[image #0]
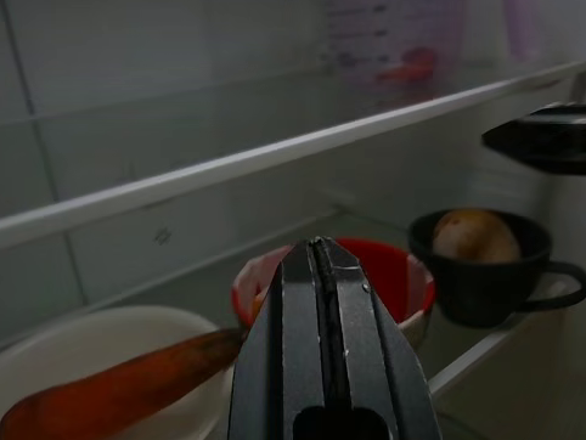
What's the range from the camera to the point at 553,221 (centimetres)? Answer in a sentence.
The estimated depth of the point at 553,221 from the camera is 39.6 cm.

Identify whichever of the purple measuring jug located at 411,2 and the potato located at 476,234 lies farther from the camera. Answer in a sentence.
Between the purple measuring jug located at 411,2 and the potato located at 476,234, the one lying at greater depth is the potato.

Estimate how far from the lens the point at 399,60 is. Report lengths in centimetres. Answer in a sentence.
From the lens, the point at 399,60 is about 31.1 cm away.

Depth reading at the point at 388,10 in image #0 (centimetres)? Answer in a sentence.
The camera's distance to the point at 388,10 in image #0 comes out to 29.8 cm.

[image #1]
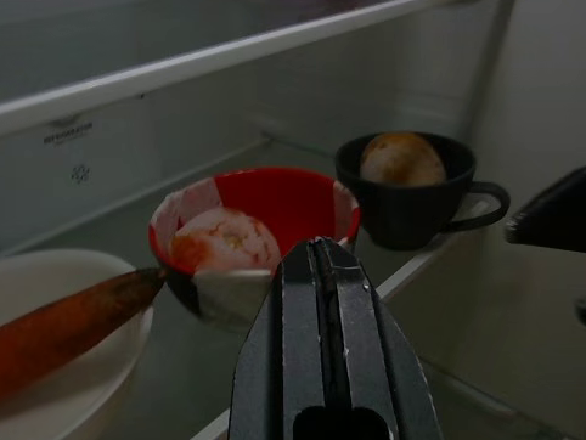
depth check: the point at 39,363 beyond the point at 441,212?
no

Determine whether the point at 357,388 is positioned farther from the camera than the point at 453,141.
no

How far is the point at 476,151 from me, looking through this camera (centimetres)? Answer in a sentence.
The camera is separated from the point at 476,151 by 39.7 cm.

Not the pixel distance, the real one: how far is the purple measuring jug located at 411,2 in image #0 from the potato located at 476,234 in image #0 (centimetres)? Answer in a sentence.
The vector from the purple measuring jug located at 411,2 in image #0 to the potato located at 476,234 in image #0 has a length of 17.1 cm.

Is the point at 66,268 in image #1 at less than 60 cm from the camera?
yes

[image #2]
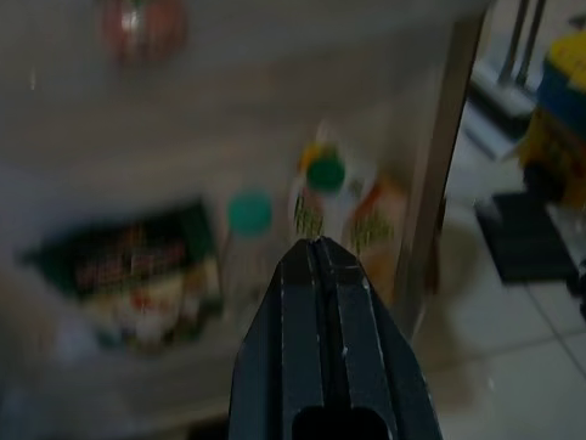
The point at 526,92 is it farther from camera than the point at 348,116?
yes

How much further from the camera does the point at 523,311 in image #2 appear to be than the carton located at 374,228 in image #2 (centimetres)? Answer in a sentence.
The point at 523,311 in image #2 is more remote from the camera than the carton located at 374,228 in image #2 by 48.0 cm.

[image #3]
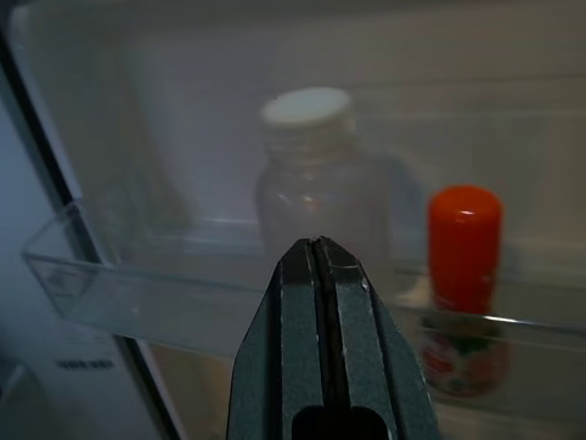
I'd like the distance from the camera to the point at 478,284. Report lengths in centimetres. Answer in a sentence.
From the lens, the point at 478,284 is about 20.8 cm away.

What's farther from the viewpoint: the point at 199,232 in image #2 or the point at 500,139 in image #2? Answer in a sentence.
Checking the point at 199,232 in image #2 against the point at 500,139 in image #2, the farther from the camera turns out to be the point at 500,139 in image #2.

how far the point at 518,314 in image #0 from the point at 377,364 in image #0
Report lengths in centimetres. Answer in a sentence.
Measured point to point, the point at 518,314 in image #0 and the point at 377,364 in image #0 are 33.3 cm apart.

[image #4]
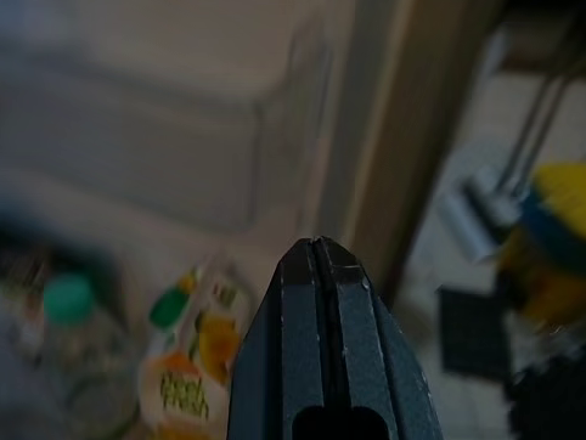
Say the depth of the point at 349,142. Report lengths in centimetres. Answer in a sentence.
Along the camera's viewing axis, the point at 349,142 is 31.3 cm out.

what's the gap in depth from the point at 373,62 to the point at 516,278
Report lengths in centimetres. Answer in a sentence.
Depth-wise, the point at 516,278 exceeds the point at 373,62 by 71.3 cm.

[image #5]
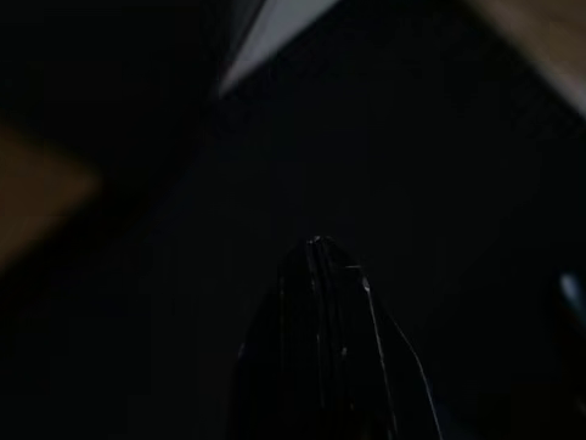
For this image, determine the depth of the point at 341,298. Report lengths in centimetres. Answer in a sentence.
From where the picture was taken, the point at 341,298 is about 8.0 cm away.

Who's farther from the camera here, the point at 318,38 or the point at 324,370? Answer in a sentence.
Depth comparison of the point at 318,38 and the point at 324,370: the farther is the point at 318,38.

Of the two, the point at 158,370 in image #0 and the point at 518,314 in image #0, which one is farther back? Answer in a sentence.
As for the point at 158,370 in image #0 and the point at 518,314 in image #0, the farther away is the point at 518,314 in image #0.

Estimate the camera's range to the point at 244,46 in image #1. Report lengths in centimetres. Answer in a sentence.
In camera coordinates, the point at 244,46 in image #1 has a depth of 19.8 cm.

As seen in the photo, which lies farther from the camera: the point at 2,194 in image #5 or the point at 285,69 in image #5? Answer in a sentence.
Out of the point at 2,194 in image #5 and the point at 285,69 in image #5, the one further from the camera is the point at 2,194 in image #5.

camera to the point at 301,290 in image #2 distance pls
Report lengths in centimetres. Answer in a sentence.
From the look of it, the point at 301,290 in image #2 is 8.3 cm from the camera.

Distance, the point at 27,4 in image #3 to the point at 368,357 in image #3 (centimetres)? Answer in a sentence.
As the crow flies, the point at 27,4 in image #3 to the point at 368,357 in image #3 is 32.9 cm.

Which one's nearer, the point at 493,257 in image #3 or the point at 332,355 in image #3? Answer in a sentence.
Of the point at 493,257 in image #3 and the point at 332,355 in image #3, nearest the camera position is the point at 332,355 in image #3.

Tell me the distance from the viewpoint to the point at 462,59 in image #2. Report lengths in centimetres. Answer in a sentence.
The camera is separated from the point at 462,59 in image #2 by 33.9 cm.

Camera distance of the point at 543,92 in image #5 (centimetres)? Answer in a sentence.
From the look of it, the point at 543,92 in image #5 is 64.7 cm from the camera.

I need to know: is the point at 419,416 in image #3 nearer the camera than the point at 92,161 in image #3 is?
yes

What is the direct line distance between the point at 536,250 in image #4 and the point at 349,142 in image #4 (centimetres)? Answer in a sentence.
The estimated distance from the point at 349,142 in image #4 to the point at 536,250 in image #4 is 74.6 cm.

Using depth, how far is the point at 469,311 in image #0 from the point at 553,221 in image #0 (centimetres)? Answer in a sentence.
In the real scene, the point at 469,311 in image #0 and the point at 553,221 in image #0 are separated by 11.6 cm, point to point.

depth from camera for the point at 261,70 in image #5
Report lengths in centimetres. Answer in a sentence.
The z-distance from the camera to the point at 261,70 in image #5 is 68.9 cm.

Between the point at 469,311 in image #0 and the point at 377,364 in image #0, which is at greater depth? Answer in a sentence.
Checking the point at 469,311 in image #0 against the point at 377,364 in image #0, the farther from the camera turns out to be the point at 469,311 in image #0.

